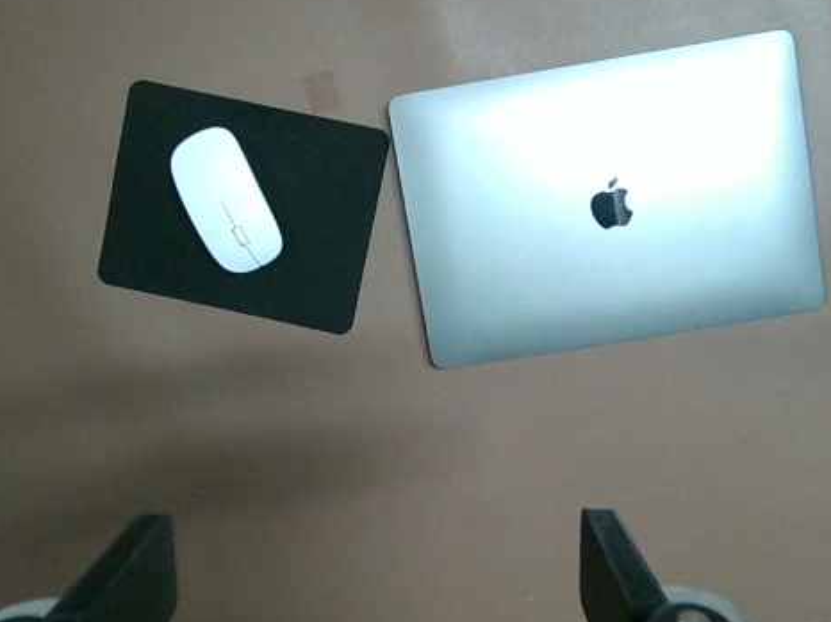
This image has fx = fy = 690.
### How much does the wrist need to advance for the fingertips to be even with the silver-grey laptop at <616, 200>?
366 mm

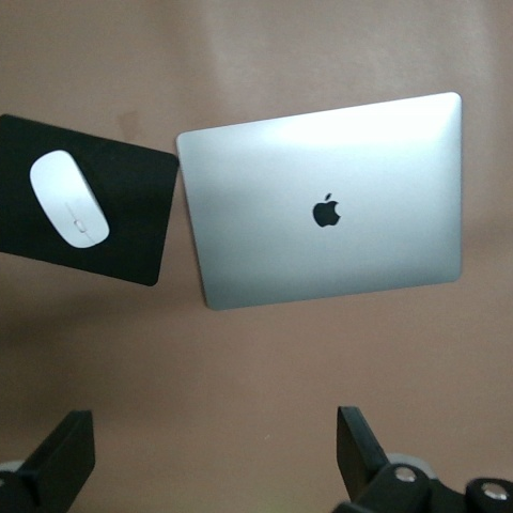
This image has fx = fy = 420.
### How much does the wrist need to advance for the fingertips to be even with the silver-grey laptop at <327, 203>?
313 mm

